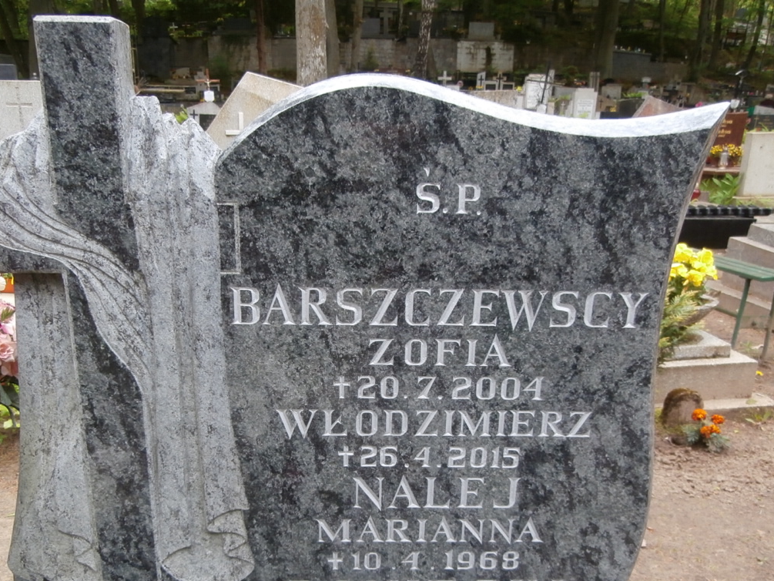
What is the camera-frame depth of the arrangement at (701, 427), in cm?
260.0
